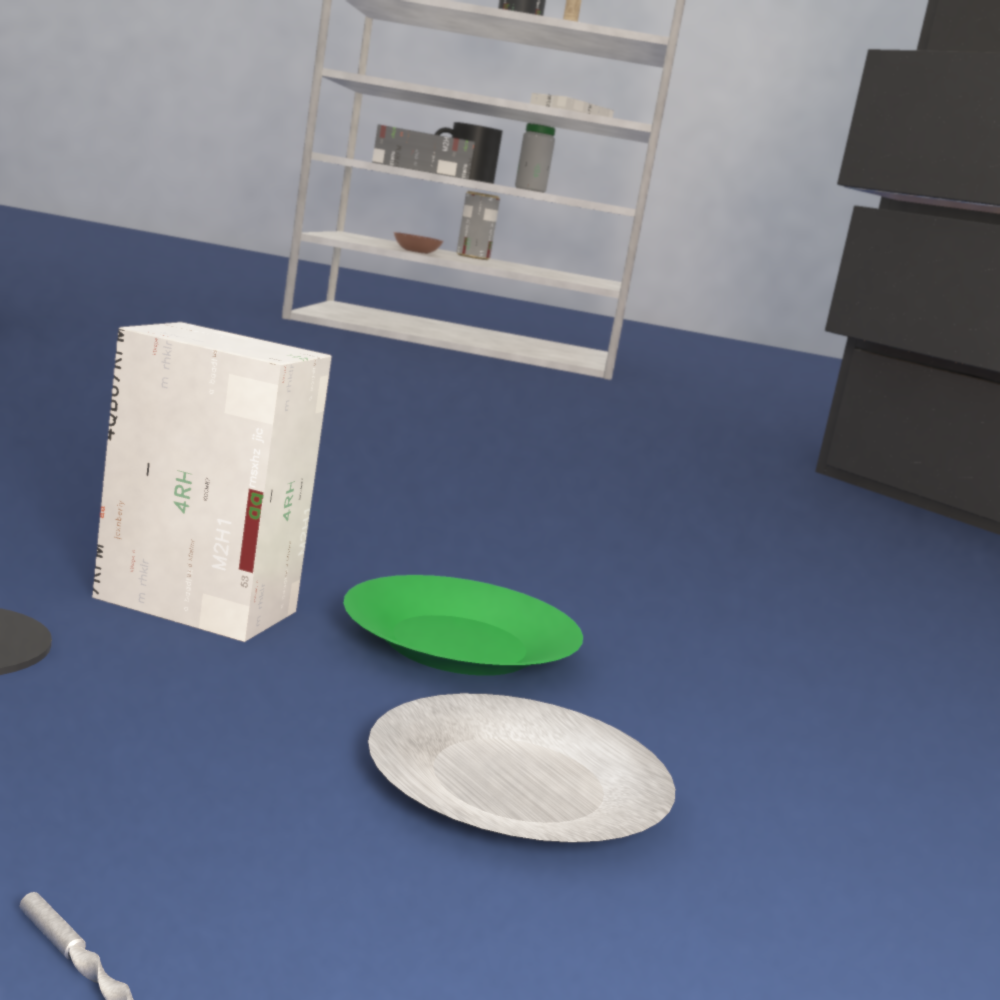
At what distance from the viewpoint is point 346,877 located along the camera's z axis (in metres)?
0.498

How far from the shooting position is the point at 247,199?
3.532m

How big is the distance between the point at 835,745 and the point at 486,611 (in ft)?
0.782

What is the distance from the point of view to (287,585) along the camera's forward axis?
0.757 m

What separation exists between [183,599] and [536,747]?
0.767 feet

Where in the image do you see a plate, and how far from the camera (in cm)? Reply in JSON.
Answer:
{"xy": [522, 767], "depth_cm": 61.3}

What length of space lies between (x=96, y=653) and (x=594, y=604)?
1.220 ft

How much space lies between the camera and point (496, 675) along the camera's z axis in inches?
28.94

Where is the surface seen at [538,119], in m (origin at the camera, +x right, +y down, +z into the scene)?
(0.070, -0.693, 2.234)

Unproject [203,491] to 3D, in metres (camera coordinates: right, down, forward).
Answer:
(-0.171, -0.005, 0.707)

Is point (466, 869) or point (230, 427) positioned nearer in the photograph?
point (466, 869)

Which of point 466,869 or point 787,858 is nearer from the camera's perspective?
point 466,869

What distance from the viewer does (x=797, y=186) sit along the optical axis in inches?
132.20

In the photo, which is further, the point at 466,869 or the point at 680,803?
the point at 680,803

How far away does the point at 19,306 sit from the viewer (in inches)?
70.85

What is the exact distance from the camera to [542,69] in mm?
3364

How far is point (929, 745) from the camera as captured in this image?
29.36 inches

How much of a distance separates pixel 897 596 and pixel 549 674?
0.449m
